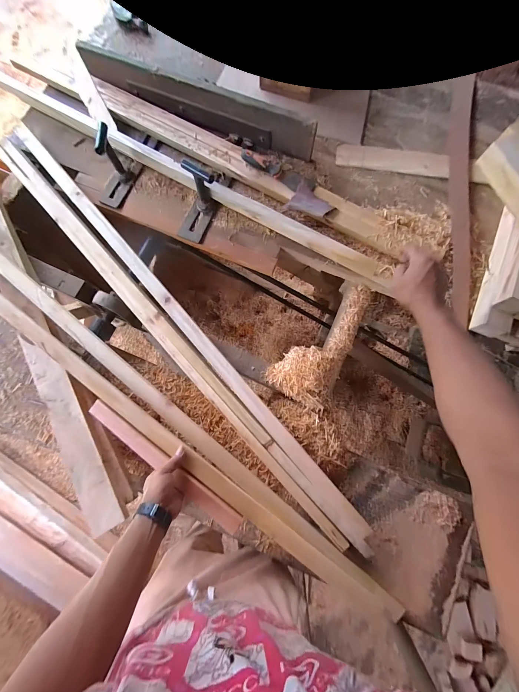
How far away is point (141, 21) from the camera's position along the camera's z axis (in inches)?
33.88

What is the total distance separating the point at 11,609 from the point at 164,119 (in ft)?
7.18

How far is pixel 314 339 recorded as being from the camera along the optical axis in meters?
1.28

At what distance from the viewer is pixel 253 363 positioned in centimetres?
66.2

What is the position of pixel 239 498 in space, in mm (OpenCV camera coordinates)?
(-43, 328, 575)

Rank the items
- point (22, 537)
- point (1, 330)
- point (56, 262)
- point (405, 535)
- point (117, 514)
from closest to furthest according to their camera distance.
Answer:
point (117, 514)
point (405, 535)
point (1, 330)
point (56, 262)
point (22, 537)

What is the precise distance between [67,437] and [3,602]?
1.58 meters

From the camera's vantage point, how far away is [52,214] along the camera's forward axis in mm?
699

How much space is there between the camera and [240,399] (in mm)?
620

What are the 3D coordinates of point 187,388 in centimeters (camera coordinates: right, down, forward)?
(-18.2, 10.8, 67.8)

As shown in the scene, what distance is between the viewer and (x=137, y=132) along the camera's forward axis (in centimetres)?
77.2

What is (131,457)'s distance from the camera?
650 millimetres

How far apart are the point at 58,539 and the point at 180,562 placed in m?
1.05

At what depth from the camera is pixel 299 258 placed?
668mm

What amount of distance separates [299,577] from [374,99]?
156.4cm

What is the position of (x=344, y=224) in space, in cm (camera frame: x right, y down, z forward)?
(20.9, -29.6, 65.3)

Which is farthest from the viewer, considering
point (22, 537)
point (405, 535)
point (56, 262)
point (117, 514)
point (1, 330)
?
point (22, 537)

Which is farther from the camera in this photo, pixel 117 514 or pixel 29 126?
pixel 29 126

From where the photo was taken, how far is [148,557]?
0.43 m

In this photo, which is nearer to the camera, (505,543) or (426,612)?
(505,543)

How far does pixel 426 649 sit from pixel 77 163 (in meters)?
2.35

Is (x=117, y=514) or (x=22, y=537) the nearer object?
(x=117, y=514)

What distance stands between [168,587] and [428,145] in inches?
47.77
